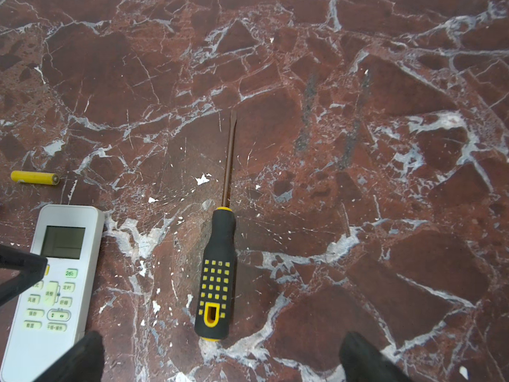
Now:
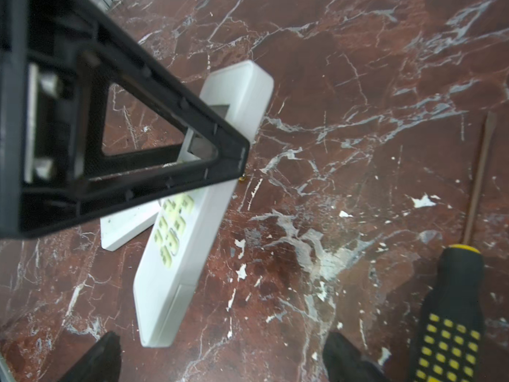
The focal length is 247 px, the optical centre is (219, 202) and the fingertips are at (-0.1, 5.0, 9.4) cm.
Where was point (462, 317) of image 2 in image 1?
[220, 256]
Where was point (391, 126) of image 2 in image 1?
[178, 122]
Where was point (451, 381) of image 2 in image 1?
[216, 300]
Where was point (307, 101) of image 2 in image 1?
[110, 100]
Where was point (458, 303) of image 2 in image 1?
[218, 247]
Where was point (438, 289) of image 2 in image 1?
[209, 241]
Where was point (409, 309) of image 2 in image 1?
[200, 261]
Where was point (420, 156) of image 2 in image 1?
[198, 145]
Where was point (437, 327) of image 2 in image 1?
[208, 268]
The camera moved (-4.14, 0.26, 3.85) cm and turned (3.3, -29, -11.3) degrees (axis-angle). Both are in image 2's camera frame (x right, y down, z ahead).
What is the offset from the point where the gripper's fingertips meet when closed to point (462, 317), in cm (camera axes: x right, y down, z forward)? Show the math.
Same point in image 1: (220, 256)
Lens distortion: small
Without the rotation = (220, 256) rotated by (-3.3, 29, 11.3) degrees = (343, 292)
Shift in x = 343 - 462 = -119 px
Pixels from centre = 343 - 219 = 124 px
Depth = (focal length * move right - pixels from centre * move ahead) / shift = (247 * (-4.14) - 124 * 3.85) / (-119) = (-1022.58 - 477.4) / (-119) = -1499.98 / (-119) = 12.6 cm
Right of the camera ≈ 12.5 cm
Down from the camera ≈ 5.5 cm
Offset = (right, down, depth) - fingertips = (12.5, 5.5, 12.6) - (-0.1, 5.0, 9.4) = (12.6, 0.5, 3.2) cm
Is that point where the fingertips would close? no
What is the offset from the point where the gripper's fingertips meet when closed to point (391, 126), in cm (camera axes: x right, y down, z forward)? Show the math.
Same point in image 1: (178, 122)
Lens distortion: small
Without the rotation = (178, 122) rotated by (-3.3, 29, 11.3) degrees = (322, 139)
Shift in x = 322 - 391 = -69 px
Pixels from centre = 322 - 219 = 103 px
Depth = (focal length * move right - pixels from centre * move ahead) / shift = (247 * (-4.14) - 103 * 3.85) / (-69) = (-1022.58 - 396.55) / (-69) = -1419.13 / (-69) = 20.6 cm
Right of the camera ≈ 14.4 cm
Down from the camera ≈ -6.0 cm
Offset = (right, down, depth) - fingertips = (14.4, -6.0, 20.6) - (-0.1, 5.0, 9.4) = (14.5, -11.0, 11.2) cm
Is that point where the fingertips would close? no
